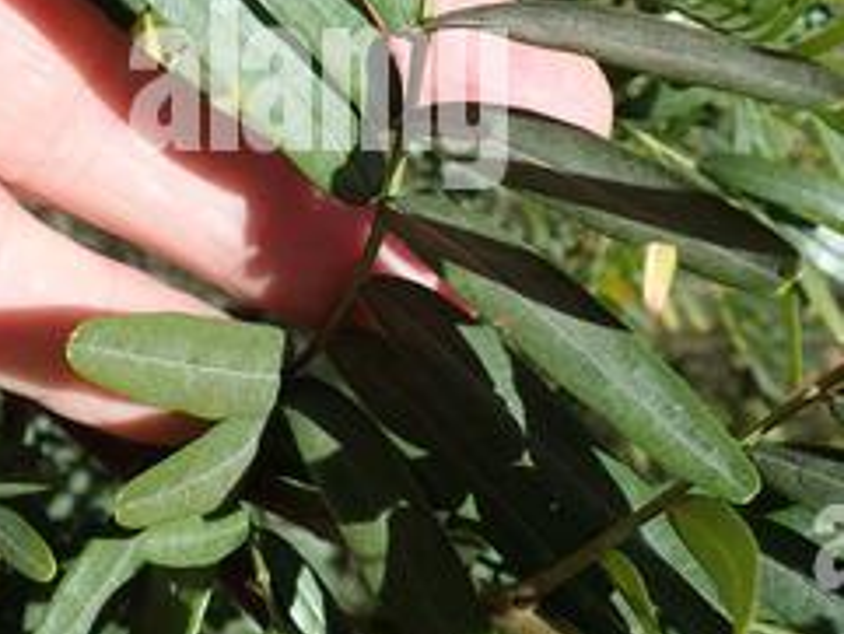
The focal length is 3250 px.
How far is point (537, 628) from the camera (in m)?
0.370
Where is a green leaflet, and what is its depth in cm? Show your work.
Pixel: (600, 197)
Endpoints: (414, 155), (793, 253)
Span in pixels = √((793 − 414)² + (253 − 155)²) = 391 px
Physical span ≈ 4.3 cm
Depth = focal length × physical span / span in pixels = 3250 × 4.3 / 391 = 35.7 cm
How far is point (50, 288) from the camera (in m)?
0.431
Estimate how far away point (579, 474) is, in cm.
37.0
